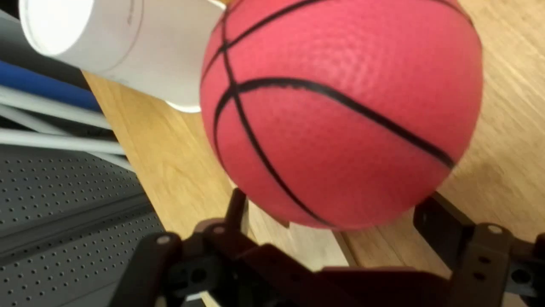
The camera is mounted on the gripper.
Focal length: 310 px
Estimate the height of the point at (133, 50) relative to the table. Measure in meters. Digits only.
0.080
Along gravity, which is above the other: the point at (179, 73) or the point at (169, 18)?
point at (169, 18)
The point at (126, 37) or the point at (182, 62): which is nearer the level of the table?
point at (182, 62)
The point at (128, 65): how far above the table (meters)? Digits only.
0.076
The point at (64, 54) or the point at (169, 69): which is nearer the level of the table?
point at (169, 69)
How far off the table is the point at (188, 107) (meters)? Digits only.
0.000
